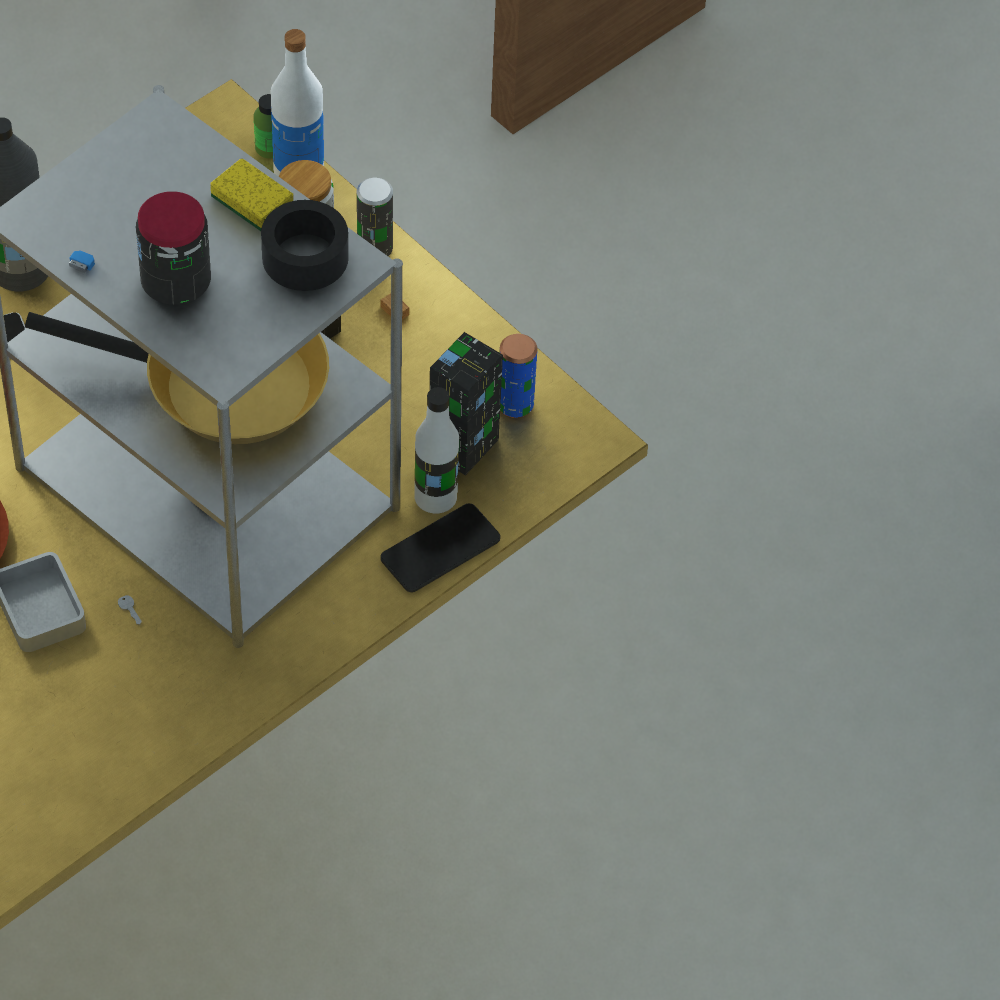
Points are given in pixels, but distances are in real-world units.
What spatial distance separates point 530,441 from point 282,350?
26.79 inches

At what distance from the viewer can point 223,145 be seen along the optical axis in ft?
13.826

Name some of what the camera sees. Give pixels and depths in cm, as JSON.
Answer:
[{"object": "bottle", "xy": [296, 108], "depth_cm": 471.8}]

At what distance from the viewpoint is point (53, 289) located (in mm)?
4751

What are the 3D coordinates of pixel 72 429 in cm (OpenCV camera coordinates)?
(-60.4, -10.0, 458.8)

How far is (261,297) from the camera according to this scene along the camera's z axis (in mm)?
4069

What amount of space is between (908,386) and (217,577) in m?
1.807

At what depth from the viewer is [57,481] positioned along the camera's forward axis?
14.879ft

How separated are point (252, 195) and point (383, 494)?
1.893 feet

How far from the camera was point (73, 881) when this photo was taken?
5.198 meters

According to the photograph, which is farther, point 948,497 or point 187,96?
point 187,96

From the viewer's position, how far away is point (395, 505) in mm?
4526

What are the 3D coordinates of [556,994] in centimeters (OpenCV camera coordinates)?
(8.9, 77.7, 510.7)

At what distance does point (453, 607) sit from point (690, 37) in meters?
1.413

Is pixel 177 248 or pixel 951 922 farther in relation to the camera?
pixel 951 922

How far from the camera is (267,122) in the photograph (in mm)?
4851

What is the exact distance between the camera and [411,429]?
4623 millimetres

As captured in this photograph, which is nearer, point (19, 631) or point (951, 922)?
point (19, 631)
